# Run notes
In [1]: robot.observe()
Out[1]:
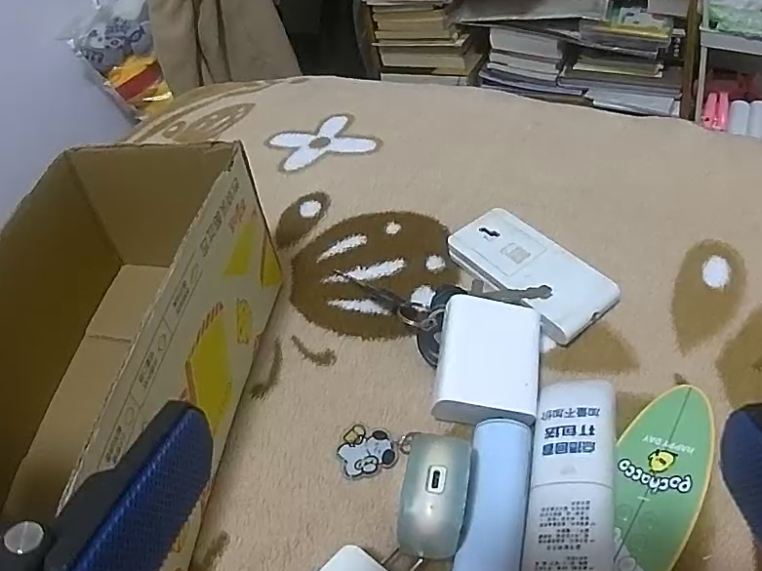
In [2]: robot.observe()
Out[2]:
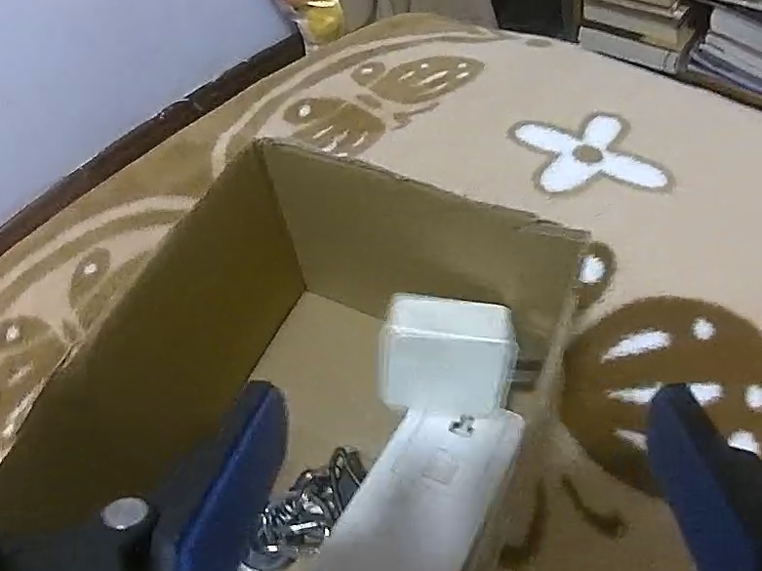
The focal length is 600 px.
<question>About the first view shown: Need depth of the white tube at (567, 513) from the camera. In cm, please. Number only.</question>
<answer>24.2</answer>
